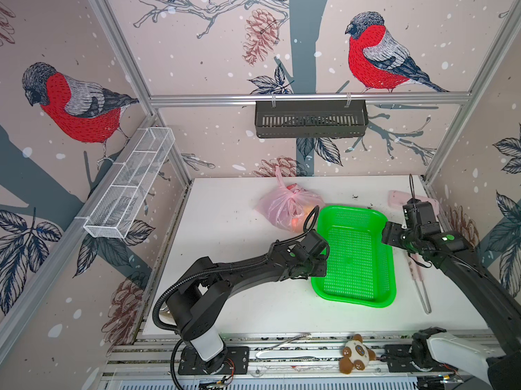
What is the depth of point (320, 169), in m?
1.27
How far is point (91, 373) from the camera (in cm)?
69.1
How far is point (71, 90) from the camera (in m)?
0.66
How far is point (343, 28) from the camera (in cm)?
82.2
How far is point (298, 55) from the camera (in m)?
0.88
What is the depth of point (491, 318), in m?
0.45
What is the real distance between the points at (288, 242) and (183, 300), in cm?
30.2
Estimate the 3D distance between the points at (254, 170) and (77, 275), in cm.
78.4
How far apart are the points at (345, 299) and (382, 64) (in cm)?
81.6
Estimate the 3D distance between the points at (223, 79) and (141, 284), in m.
0.81
